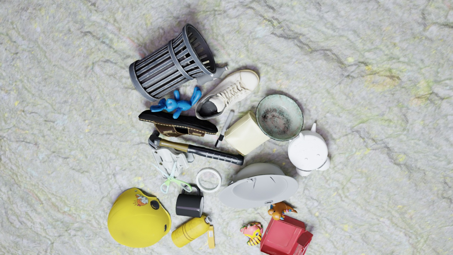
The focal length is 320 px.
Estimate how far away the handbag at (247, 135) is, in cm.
107.5
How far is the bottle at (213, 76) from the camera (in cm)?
105.0
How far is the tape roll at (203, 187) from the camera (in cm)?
117.8
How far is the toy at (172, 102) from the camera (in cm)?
107.2
